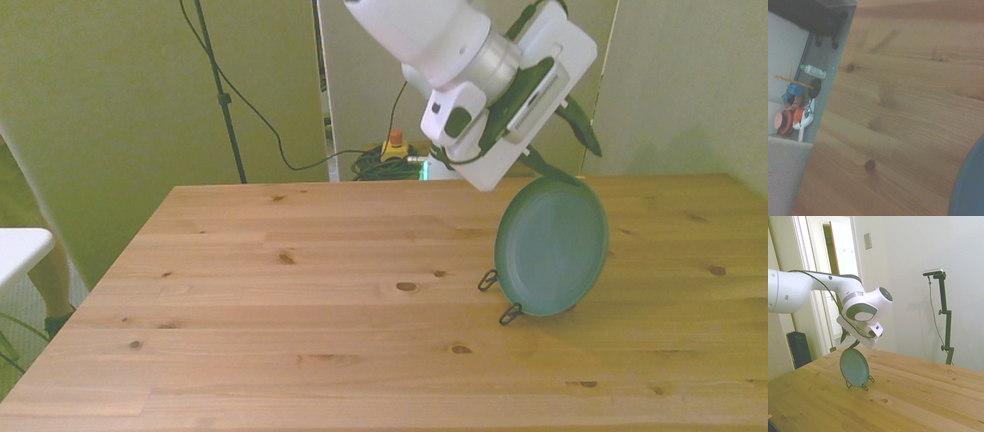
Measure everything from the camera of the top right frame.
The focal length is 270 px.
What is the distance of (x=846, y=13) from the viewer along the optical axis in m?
2.184

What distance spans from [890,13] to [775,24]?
200.9cm

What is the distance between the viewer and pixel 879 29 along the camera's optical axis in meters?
0.564

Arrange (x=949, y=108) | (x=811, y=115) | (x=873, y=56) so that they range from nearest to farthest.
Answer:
(x=949, y=108), (x=873, y=56), (x=811, y=115)

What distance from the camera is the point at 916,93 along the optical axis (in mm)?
456

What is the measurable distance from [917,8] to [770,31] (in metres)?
2.060

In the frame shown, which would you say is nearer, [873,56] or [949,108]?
[949,108]

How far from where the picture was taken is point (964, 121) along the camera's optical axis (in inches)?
15.31

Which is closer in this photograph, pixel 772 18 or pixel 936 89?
pixel 936 89

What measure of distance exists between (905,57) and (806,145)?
1.071 feet

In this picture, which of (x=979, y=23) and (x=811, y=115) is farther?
(x=811, y=115)

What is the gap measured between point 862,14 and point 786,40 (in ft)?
6.467

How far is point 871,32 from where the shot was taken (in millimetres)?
579

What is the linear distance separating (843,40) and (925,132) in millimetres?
1842

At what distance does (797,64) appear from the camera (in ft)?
8.247

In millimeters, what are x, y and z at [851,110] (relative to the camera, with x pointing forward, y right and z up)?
(558, -49, -4)

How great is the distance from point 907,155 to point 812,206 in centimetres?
26.2

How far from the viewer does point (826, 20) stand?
2.082 metres

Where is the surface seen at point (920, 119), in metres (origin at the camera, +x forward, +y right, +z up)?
(0.439, 0.071, -0.018)

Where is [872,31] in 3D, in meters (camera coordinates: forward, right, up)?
(0.575, -0.006, 0.161)

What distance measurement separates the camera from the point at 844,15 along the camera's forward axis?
2.176 m

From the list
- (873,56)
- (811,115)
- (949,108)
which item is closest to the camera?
(949,108)

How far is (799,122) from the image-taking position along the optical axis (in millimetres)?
2172
